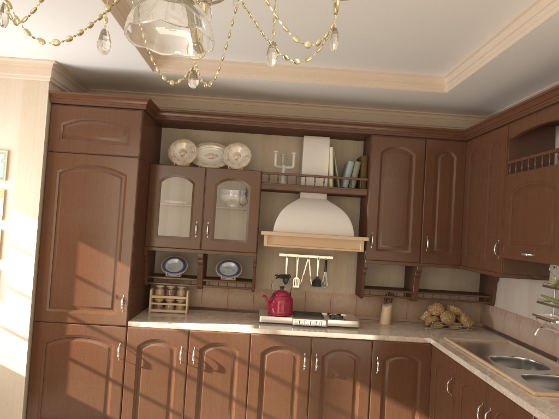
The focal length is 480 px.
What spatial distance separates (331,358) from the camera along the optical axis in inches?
126

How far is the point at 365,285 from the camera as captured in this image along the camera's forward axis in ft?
12.5

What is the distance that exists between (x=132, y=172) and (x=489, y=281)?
273 cm

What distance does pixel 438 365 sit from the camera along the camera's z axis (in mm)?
3104

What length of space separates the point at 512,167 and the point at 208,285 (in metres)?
2.21

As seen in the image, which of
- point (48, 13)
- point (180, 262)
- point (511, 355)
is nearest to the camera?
point (48, 13)

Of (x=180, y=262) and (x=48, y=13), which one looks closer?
(x=48, y=13)

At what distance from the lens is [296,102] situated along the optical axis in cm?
380

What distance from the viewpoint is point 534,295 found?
3110mm

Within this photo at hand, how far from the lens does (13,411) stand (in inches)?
122

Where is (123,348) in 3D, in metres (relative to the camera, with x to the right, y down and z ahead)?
(-1.02, 0.91, 3.16)

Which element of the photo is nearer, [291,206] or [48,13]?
[48,13]

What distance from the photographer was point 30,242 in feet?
10.3

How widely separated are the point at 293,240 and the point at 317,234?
7.5 inches

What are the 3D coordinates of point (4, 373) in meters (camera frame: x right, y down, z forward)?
(-1.76, 1.05, 3.09)

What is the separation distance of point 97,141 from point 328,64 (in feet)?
5.28

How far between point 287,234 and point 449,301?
1342 mm

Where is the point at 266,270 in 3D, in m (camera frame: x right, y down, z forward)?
(-0.10, 0.48, 3.81)

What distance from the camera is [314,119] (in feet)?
12.6

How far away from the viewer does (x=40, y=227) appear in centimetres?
318

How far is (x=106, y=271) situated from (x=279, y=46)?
5.95 feet

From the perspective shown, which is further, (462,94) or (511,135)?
(462,94)

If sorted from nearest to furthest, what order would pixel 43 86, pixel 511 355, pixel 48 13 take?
pixel 48 13
pixel 511 355
pixel 43 86
